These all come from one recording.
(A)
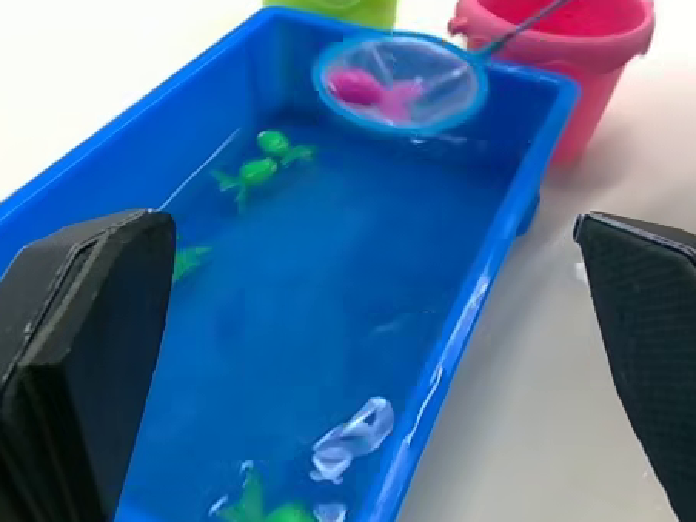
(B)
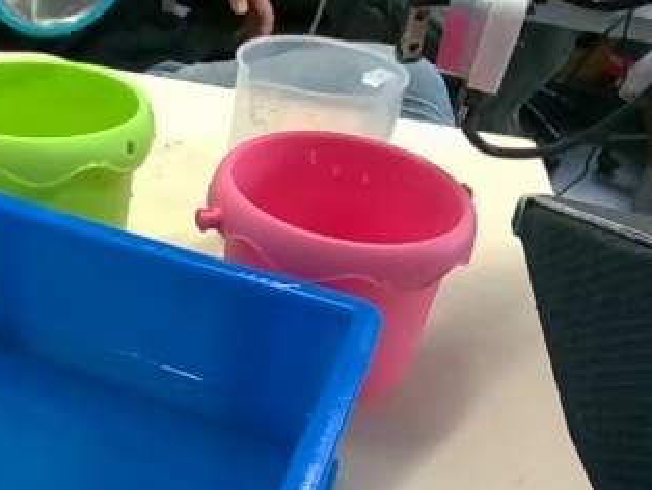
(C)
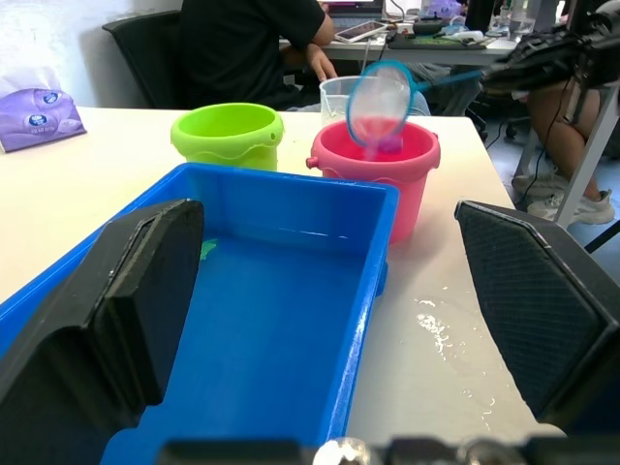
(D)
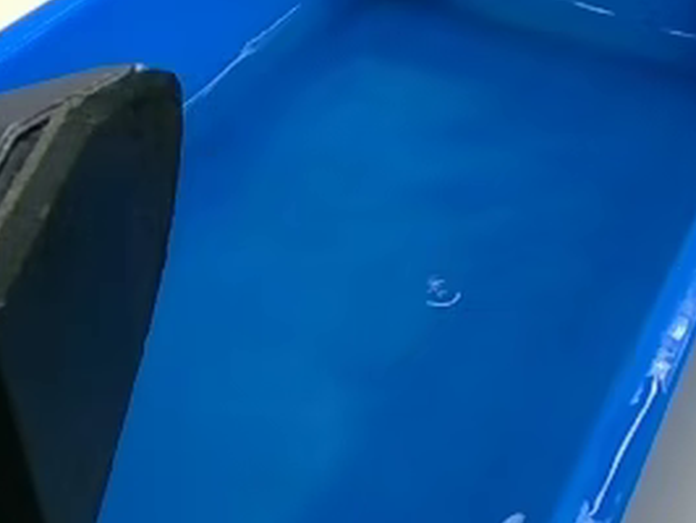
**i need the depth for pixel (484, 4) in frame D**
38.0cm

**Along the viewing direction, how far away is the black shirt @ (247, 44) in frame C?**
100.5cm

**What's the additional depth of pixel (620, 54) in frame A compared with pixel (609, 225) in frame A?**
21.8cm

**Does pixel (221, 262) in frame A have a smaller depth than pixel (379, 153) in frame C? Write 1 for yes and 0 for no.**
1

